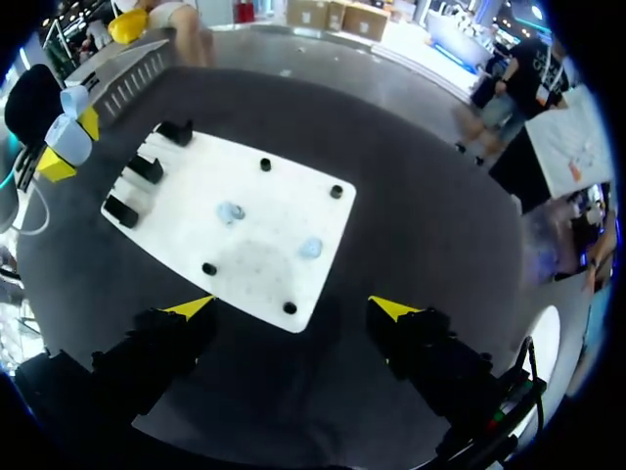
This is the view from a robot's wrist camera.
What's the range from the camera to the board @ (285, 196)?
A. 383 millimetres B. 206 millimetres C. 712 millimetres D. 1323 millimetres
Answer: B.
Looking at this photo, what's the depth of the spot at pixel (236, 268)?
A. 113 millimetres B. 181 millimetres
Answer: B.
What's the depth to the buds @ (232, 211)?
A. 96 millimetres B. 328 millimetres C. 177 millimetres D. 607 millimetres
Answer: C.
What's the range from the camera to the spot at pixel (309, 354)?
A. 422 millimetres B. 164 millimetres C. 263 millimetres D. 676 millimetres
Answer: B.
